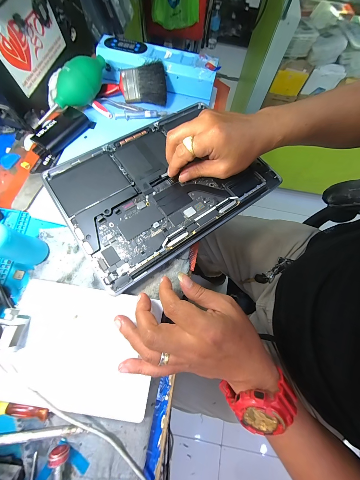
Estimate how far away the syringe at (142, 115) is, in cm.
32.8
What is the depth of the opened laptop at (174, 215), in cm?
28.2
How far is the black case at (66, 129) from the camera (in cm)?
30.3
